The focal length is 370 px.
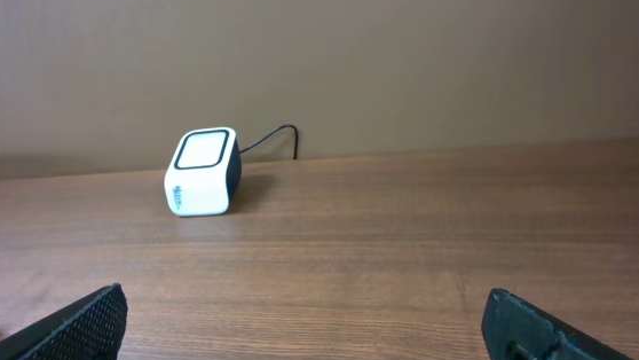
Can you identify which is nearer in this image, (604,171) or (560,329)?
(560,329)

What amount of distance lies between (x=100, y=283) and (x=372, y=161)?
0.412 m

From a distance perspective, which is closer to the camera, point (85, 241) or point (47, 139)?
point (85, 241)

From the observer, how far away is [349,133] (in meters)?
0.620

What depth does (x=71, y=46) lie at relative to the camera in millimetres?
598

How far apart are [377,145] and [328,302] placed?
13.34 inches

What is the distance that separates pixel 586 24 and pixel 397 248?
16.22 inches

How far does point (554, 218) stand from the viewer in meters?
0.419

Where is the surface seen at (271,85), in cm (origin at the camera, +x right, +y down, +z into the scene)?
(-7.7, -15.3, 59.4)

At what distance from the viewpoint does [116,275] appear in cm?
41.6

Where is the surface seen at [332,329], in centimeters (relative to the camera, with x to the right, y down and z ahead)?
(1.1, 12.6, 31.8)

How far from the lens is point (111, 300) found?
0.285 ft

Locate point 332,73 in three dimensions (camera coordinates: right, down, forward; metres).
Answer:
(0.020, -0.165, 0.575)

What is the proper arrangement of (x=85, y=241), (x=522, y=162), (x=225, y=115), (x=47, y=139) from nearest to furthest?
1. (x=85, y=241)
2. (x=522, y=162)
3. (x=225, y=115)
4. (x=47, y=139)

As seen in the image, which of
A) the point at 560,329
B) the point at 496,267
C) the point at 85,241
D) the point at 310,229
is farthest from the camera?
the point at 85,241

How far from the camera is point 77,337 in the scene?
7.4 centimetres

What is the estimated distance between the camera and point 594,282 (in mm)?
333

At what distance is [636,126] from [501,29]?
0.854ft

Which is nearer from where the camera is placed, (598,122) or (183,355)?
(183,355)

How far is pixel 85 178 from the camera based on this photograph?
696mm

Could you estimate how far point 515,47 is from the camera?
53.1cm

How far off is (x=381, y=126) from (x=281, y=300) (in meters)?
0.352

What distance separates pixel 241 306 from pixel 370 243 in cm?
15.3
